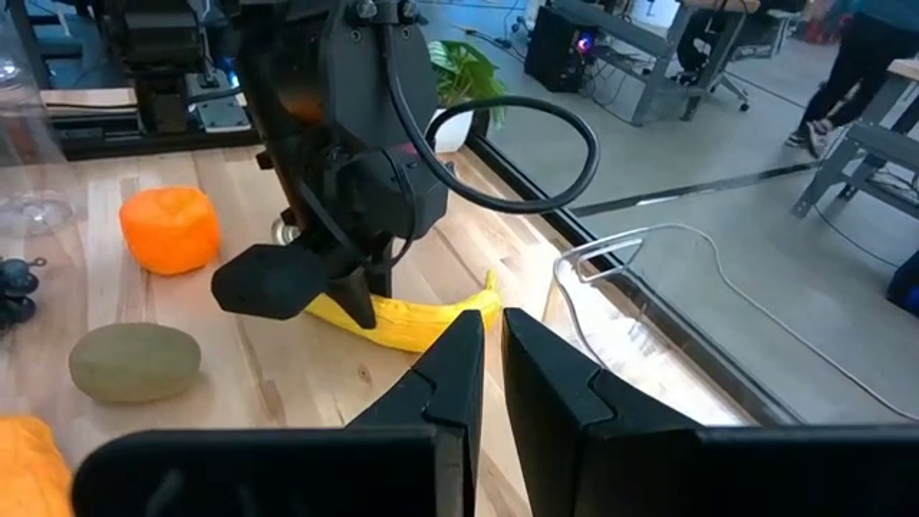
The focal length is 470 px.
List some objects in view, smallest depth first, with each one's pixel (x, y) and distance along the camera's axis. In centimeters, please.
green kiwi: [117, 362], 28.3 cm
orange fruit: [168, 230], 36.7 cm
black computer tower: [903, 287], 204.0 cm
gray workbench: [883, 145], 219.0 cm
gray workbench: [661, 49], 296.5 cm
office chair: [766, 42], 327.9 cm
black computer tower: [557, 52], 334.8 cm

